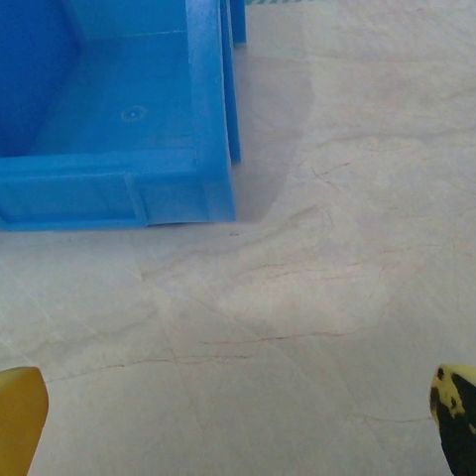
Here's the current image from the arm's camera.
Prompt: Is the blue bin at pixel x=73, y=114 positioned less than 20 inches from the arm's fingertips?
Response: Yep

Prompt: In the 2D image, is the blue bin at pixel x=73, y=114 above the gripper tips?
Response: Yep

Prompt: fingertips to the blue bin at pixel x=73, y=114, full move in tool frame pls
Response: Left by 4.5 inches, up by 1.2 inches and forward by 8.4 inches

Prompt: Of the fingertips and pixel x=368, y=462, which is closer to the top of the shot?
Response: The fingertips

